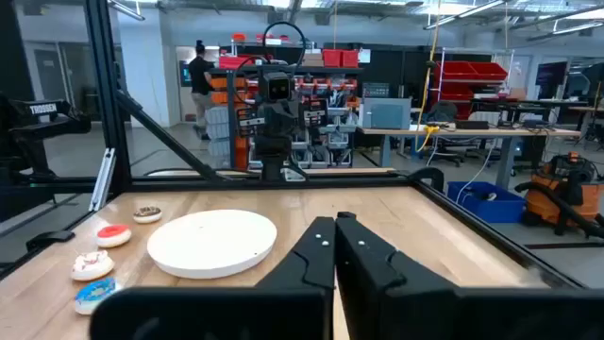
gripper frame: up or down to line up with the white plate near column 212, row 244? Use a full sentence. To aim directly at the white plate near column 212, row 244, the end effector must shift, in its own frame, down.
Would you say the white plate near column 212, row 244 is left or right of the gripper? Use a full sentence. The white plate near column 212, row 244 lies to the gripper's left.
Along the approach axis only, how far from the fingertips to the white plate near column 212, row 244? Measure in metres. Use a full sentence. Counting only the direction the gripper points, the white plate near column 212, row 244 is ahead of the jaw tips by 0.315 metres.
